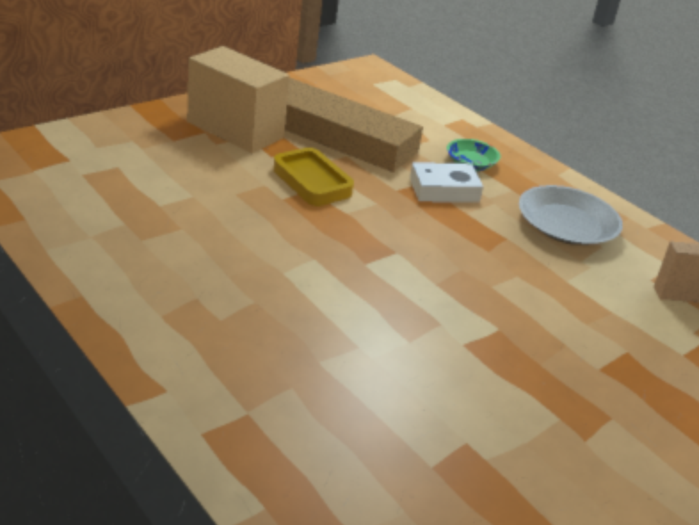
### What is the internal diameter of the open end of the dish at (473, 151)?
2 inches

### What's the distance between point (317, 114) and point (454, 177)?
7 inches

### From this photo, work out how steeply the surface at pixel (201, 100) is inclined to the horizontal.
90 degrees

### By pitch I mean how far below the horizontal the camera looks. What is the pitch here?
36 degrees

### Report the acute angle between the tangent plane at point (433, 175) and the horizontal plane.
1 degree

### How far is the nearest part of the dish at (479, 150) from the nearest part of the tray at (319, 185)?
5 inches

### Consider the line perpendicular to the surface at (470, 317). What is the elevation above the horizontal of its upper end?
90 degrees

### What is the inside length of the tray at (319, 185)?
3 inches

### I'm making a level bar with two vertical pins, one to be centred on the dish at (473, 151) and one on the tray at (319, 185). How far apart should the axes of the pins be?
8 inches

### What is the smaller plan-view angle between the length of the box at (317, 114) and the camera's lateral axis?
30 degrees

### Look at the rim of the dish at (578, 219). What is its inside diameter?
4 inches

